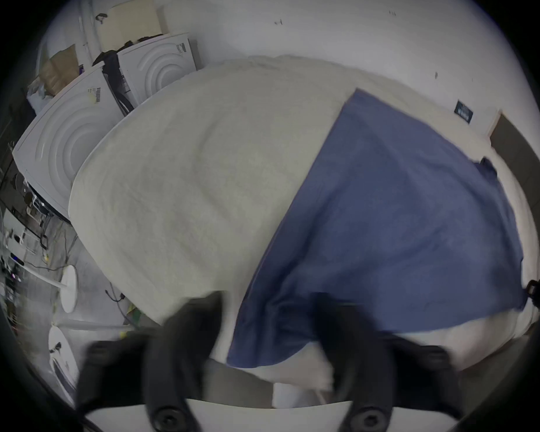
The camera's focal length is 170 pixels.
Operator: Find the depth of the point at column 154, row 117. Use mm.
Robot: 315 millimetres
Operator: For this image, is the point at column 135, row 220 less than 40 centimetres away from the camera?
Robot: Yes
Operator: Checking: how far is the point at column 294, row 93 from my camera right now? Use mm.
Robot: 287 millimetres
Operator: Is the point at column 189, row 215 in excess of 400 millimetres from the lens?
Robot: No
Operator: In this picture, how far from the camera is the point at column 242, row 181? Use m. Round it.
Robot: 0.17 metres
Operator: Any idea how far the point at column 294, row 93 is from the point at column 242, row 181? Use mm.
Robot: 261 millimetres
